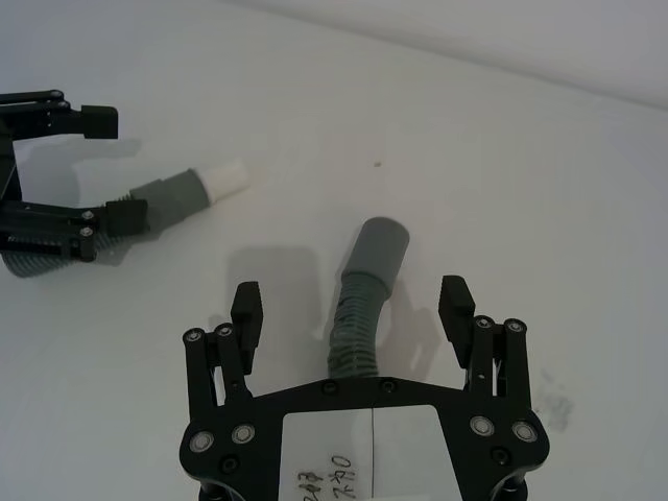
1. the depth at the straight tube located at x=172, y=197 in centimeters? Leave out the unit.
23.5
2. From the camera, how far is point x=308, y=242 in centimeters? Leave out the unit.
23.7
3. what depth is point x=611, y=190 at
In centimeters, please. Leave out the unit.
26.9
4. Checking: how far is point x=327, y=468 from the straight tube located at x=172, y=197 in centimeters? Leave out the unit.
18.5
5. how far away is point x=308, y=122 from the camera in this shot
In centimeters, please. Leave out the unit.
29.1
6. Please determine whether point x=327, y=468 is closer to the camera than point x=579, y=156. True or false?
true
